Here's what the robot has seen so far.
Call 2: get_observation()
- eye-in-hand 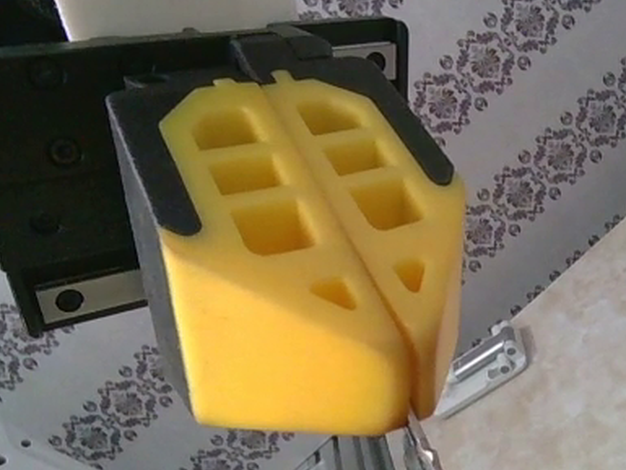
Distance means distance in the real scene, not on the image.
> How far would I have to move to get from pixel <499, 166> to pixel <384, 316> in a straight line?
Around 62.9 centimetres.
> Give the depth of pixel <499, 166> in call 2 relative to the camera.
The depth is 67.8 centimetres.
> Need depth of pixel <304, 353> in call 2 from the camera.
About 8.8 centimetres from the camera.
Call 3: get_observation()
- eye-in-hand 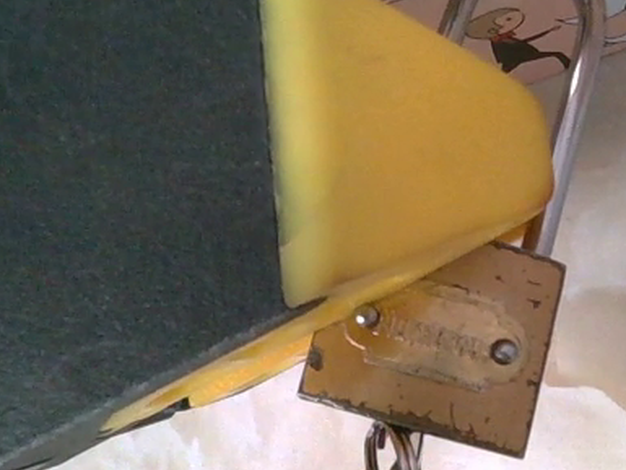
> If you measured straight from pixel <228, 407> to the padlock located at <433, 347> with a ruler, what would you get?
Somewhere around 16.4 centimetres.
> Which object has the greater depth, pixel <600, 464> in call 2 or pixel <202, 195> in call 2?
My answer is pixel <600, 464> in call 2.
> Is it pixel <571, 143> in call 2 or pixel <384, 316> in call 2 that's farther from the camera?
I'd go with pixel <571, 143> in call 2.
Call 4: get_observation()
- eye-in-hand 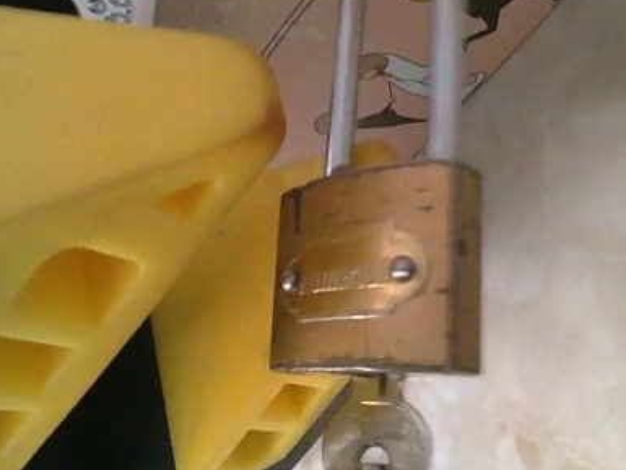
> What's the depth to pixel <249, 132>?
Pixel <249, 132> sits about 7.0 centimetres away.
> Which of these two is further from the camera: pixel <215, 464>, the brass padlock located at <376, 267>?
pixel <215, 464>
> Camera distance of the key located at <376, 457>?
I'd estimate 8.3 centimetres.
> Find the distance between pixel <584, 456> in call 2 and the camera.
That's 44.6 centimetres.
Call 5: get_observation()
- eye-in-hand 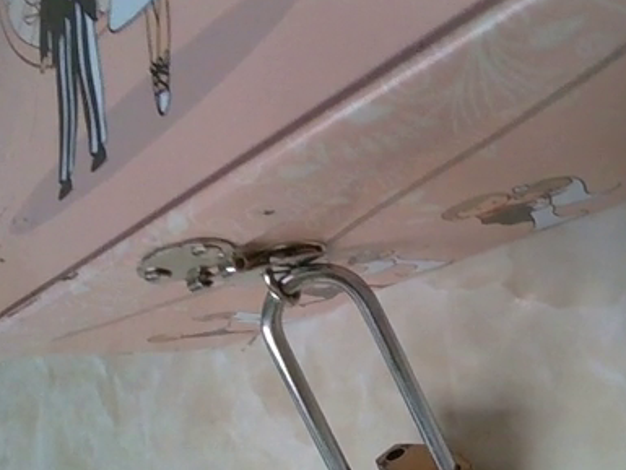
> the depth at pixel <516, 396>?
Around 14.6 centimetres.
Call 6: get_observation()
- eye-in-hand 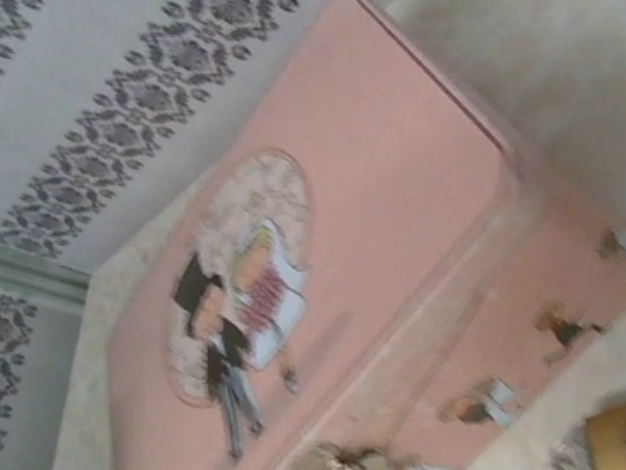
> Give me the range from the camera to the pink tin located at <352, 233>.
22.3 centimetres.
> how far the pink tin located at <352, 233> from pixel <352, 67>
Approximately 7.8 centimetres.
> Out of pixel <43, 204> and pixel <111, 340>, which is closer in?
Pixel <111, 340> is in front.
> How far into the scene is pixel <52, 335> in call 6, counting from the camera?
Depth: 77.5 centimetres.
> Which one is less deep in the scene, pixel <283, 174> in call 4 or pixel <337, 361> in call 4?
Pixel <337, 361> in call 4, by the look of it.
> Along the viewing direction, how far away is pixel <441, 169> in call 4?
Looks like 7.4 centimetres.
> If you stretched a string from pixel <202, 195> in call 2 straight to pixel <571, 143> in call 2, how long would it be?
About 65.5 centimetres.
